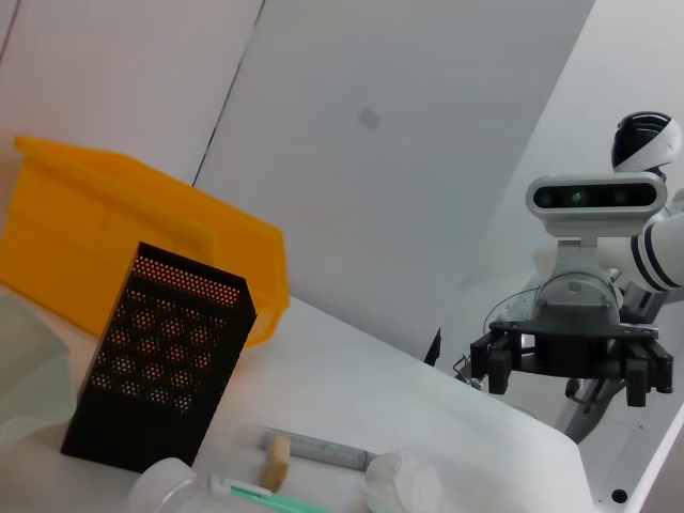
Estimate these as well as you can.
### Now determine: pixel (168,49) or the grey panelled wall at (428,161), which is farther from the camera?
The grey panelled wall at (428,161).

### Let me know the depth of pixel (281,151). Roughly is fine.
Approximately 91 cm.

### How far do you reckon pixel (302,66) is from the grey panelled wall at (428,161)? Roughly is fine.
Approximately 22 cm.

### From where this photo was taken, how far away is pixel (239,278)? Roughly is fine.
Approximately 43 cm.

### Give the depth of pixel (378,357) relative to the camera. Roughly is fine.
Approximately 76 cm.

